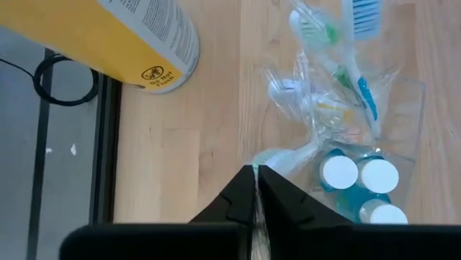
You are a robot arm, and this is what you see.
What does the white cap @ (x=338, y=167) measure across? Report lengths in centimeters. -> 2.4 cm
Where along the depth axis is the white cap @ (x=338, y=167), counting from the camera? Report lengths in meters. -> 0.158 m
